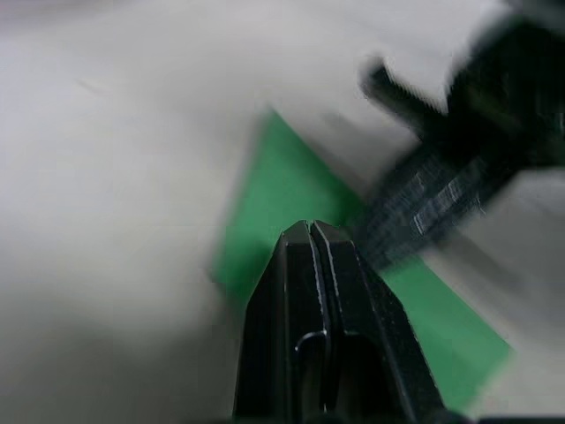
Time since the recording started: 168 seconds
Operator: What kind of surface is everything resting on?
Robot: Things are on a plain, pale greyish-white surface.
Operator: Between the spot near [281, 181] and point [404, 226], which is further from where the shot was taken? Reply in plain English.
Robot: I'd go with the spot near [281, 181].
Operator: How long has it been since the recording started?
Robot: 168 seconds
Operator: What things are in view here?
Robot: I can see a flat green piece, a blurry dark object with some light markings, and the black gripper at the bottom edge.
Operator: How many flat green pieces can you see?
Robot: There is one flat green piece.
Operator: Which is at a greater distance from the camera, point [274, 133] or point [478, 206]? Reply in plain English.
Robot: I'd go with point [274, 133].
